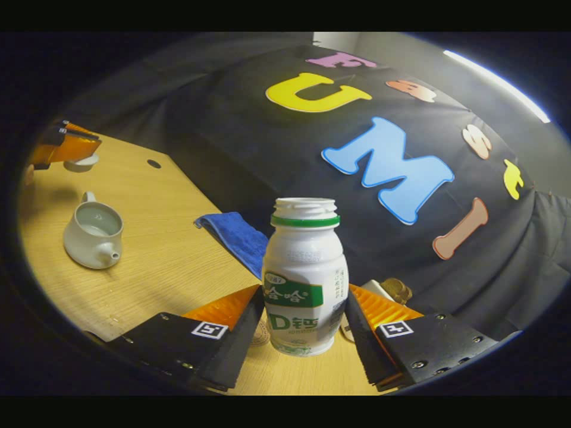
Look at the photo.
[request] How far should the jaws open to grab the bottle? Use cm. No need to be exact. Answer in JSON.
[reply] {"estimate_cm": 6}
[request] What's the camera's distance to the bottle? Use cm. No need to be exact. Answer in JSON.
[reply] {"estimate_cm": 11}
